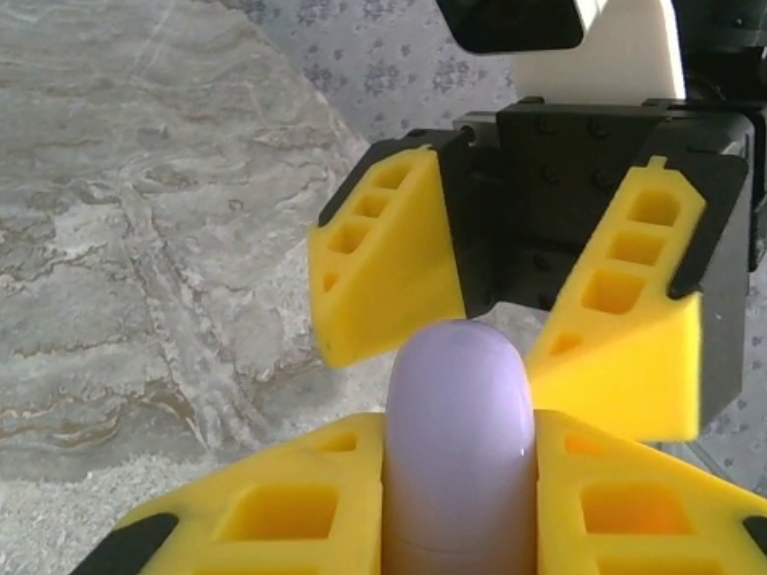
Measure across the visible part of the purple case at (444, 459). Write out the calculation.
True span ≈ 1.8 cm
Edge pixels: (385, 459), (535, 459)
Span in the image = 535 - 385 = 150 px
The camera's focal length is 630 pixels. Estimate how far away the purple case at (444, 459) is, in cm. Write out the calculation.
Depth = focal length × true span / span in the image = 630 × 1.8 / 150 = 7.6 cm
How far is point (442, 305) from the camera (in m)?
0.167
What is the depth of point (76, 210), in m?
0.386
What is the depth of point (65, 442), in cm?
30.5
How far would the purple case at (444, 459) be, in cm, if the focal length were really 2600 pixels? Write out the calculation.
Depth = focal length × true span / span in the image = 2600 × 1.8 / 150 = 31.2 cm
